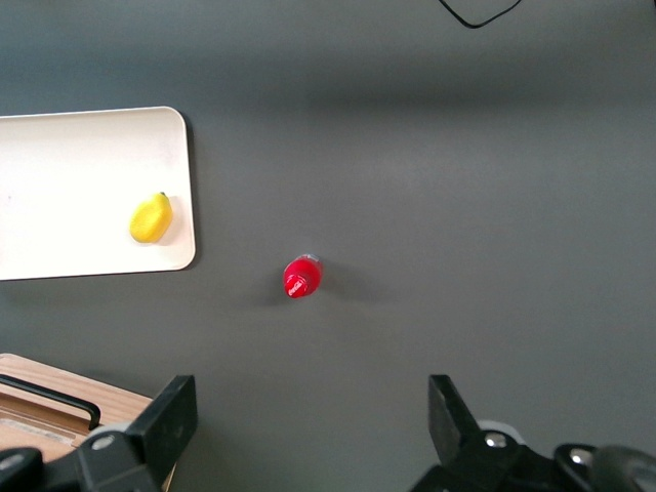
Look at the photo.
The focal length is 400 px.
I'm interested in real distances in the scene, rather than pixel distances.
Input: Give me the direct distance from the spot at pixel x=568, y=104 to the spot at pixel x=5, y=284.
Output: about 98.5 cm
Input: Give me the range from the camera to the spot at pixel x=568, y=104.
Output: about 65.3 cm
Input: Along the viewing direction, how far away is the spot at pixel x=181, y=118?
Output: about 63.9 cm
Input: Where along the depth axis is the spot at pixel x=513, y=131, counting from the camera?
Output: about 65.4 cm
